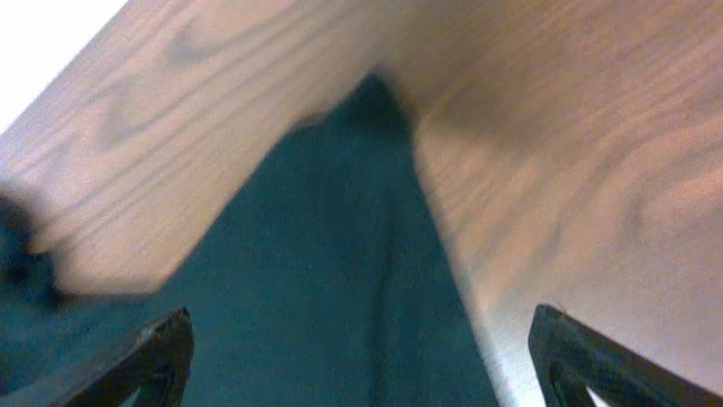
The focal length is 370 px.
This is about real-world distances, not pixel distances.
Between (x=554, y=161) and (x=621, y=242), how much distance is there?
5.2 cm

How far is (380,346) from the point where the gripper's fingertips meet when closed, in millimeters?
139

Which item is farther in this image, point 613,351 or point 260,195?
point 260,195

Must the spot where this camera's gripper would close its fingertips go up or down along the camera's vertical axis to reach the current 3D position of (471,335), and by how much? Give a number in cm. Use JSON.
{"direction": "down", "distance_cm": 4.0}

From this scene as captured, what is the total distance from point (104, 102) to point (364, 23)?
234 millimetres

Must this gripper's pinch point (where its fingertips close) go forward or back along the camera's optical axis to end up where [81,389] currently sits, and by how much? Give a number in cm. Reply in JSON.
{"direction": "back", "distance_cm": 3.4}

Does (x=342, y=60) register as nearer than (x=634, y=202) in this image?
No

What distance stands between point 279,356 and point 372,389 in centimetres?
6.6

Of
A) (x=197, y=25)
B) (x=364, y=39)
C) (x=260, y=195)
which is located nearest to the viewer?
(x=364, y=39)

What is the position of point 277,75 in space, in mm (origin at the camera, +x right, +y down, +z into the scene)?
(-56, -87, 253)

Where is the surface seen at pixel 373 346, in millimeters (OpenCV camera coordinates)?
(9, 88, 223)

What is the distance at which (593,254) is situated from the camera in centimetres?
18.7

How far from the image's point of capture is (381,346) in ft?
0.728

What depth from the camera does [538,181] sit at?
0.197 metres

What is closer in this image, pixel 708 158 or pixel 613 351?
pixel 613 351

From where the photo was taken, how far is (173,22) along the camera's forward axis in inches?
11.27

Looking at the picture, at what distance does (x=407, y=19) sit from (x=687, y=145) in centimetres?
16.2

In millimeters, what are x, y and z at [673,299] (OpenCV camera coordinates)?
(152, 47, 175)

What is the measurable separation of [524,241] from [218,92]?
229mm

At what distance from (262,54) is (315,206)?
0.115m

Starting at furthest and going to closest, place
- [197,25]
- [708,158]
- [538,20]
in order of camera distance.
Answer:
1. [197,25]
2. [538,20]
3. [708,158]

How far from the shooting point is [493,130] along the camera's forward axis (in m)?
0.205

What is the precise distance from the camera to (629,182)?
183 millimetres

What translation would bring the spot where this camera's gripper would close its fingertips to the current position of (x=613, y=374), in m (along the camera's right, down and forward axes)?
(0.045, -0.005, -0.031)

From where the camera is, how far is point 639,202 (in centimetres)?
18.1

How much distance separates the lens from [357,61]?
0.767ft

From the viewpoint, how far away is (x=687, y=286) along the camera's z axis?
17.4 centimetres
